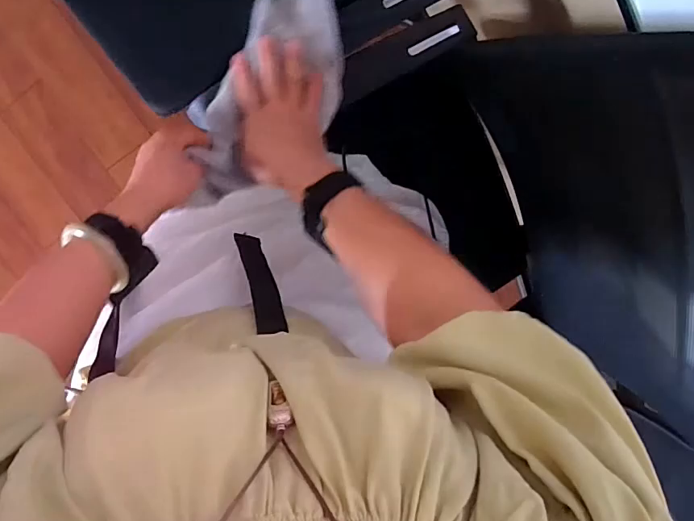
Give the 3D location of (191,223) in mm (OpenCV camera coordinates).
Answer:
(-218, -53, 676)

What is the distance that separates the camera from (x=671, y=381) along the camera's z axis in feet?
1.974

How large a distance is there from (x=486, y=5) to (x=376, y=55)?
35.2cm

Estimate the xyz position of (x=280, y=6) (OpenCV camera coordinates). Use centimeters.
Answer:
(-5.8, -28.3, 50.0)

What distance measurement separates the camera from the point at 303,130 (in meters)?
0.508

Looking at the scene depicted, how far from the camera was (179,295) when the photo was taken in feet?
1.758

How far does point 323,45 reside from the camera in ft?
1.678

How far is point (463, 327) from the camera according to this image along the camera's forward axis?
0.942ft

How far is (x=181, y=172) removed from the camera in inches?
18.07

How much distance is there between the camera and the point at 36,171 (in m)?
1.047

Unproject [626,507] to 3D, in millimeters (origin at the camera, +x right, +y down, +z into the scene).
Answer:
(126, 96, 165)

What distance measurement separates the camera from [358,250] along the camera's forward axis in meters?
0.397

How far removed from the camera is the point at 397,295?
1.221ft
